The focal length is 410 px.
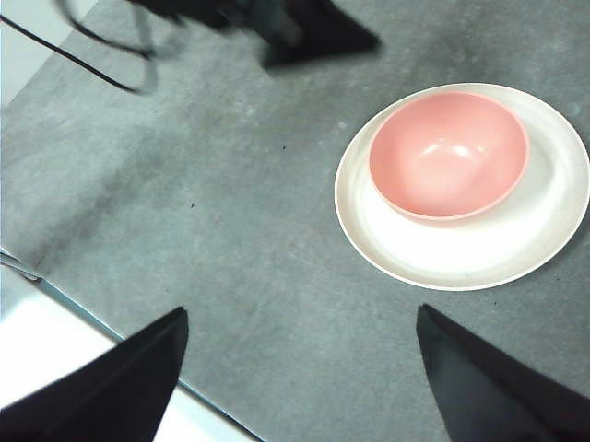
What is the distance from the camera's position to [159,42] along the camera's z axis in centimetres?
63.6

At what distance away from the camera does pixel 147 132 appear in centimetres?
55.0

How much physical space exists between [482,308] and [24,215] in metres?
0.57

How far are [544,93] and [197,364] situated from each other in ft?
1.32

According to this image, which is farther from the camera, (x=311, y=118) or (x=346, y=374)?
(x=311, y=118)

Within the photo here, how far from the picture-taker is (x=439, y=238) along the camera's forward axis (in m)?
0.35

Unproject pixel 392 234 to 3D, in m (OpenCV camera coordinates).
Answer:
(0.080, 0.013, 0.370)

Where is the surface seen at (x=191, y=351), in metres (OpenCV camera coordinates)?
(-0.103, 0.122, 0.385)

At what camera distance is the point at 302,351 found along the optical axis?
35.0 centimetres

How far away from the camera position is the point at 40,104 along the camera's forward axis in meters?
0.67

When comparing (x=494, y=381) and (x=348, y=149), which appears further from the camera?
(x=348, y=149)

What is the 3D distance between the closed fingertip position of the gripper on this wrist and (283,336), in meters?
0.25

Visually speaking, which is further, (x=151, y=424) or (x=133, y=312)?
(x=133, y=312)

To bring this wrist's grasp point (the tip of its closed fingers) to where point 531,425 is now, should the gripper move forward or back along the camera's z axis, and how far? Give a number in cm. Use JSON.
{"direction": "back", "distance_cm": 5.2}

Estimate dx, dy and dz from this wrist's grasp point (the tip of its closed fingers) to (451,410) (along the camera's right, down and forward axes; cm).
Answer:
(3.5, 1.7, -2.2)

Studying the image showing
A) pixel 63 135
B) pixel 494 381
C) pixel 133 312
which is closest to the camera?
pixel 494 381

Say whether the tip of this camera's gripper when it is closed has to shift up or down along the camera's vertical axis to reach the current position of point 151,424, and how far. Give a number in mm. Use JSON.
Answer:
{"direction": "down", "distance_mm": 20}

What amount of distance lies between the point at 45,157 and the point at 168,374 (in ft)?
2.01

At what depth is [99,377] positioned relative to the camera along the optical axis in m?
0.08

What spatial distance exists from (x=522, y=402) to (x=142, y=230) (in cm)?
45.8

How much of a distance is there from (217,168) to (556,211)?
0.34 metres

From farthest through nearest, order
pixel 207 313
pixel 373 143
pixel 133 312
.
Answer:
pixel 133 312 > pixel 207 313 > pixel 373 143

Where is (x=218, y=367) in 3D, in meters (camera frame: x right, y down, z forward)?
(-0.075, 0.132, 0.370)

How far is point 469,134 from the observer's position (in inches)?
14.65

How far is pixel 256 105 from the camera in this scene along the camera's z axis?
0.50 meters

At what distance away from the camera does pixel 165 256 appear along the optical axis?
1.464 ft

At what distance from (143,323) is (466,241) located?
0.32 m
